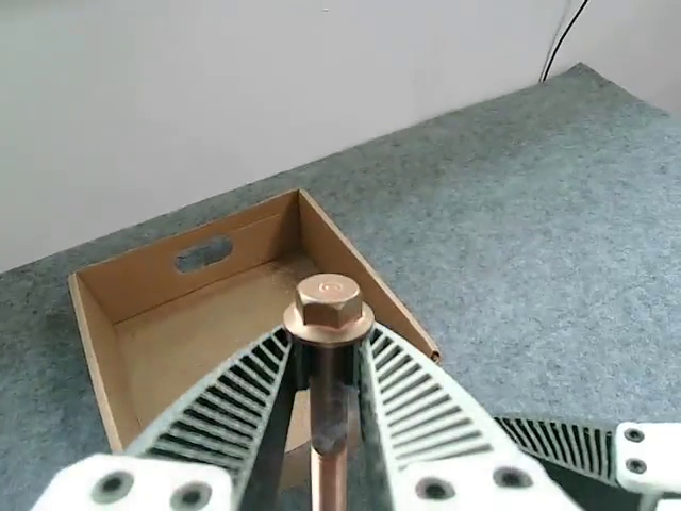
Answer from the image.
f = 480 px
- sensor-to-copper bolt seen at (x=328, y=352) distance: 110 millimeters.
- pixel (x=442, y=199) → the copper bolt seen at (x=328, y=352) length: 406 millimeters.
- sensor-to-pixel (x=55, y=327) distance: 400 millimeters.
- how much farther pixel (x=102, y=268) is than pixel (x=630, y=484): 203 millimeters.
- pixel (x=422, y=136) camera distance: 580 millimeters.
